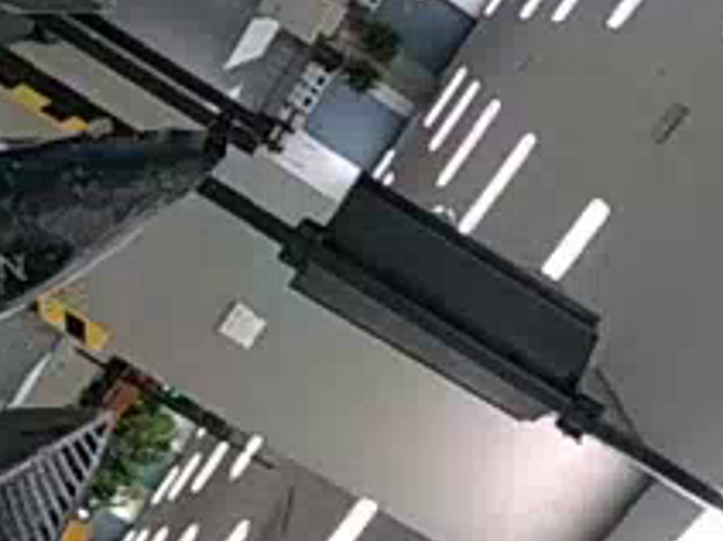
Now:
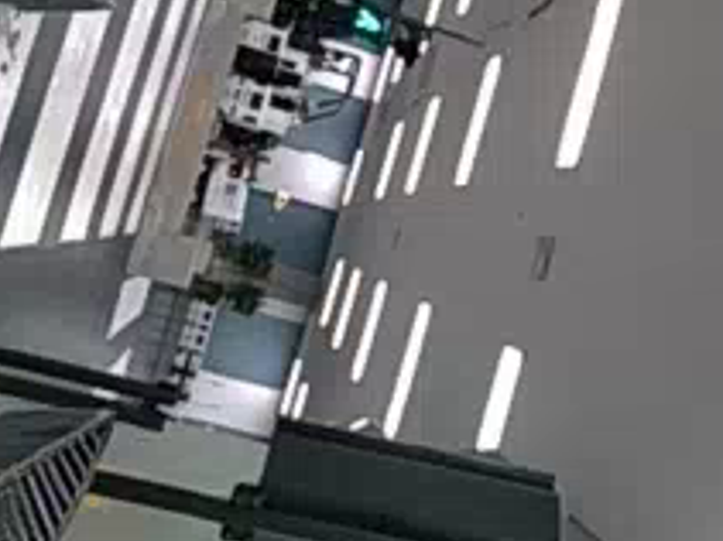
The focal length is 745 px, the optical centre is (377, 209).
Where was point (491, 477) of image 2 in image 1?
[542, 297]
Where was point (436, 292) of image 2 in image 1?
[547, 128]
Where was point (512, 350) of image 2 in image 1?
[600, 205]
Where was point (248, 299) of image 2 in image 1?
[363, 78]
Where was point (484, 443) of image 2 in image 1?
[547, 270]
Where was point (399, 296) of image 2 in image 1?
[508, 120]
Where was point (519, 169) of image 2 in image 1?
[682, 27]
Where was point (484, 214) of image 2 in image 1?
[626, 63]
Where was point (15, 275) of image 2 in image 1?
out of view
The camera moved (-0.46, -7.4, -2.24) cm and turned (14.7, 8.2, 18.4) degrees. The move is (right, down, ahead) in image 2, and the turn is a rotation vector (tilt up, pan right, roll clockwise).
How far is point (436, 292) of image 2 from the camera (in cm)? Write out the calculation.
Same point in image 1: (547, 128)
Lens distortion: small
Corrected for the turn = (547, 128) rotated by (-14.7, -8.2, -18.4) degrees = (436, 285)
Parallax in y = 285 - 292 = -7 px, too small to triangulate
Depth ~ 640.5 cm
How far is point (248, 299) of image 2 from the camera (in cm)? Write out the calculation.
Same point in image 1: (363, 78)
Lens distortion: small
Corrected for the turn = (363, 78) rotated by (-14.7, -8.2, -18.4) degrees = (247, 296)
Parallax in y = 296 - 299 = -3 px, too small to triangulate
Depth ~ 1113.9 cm
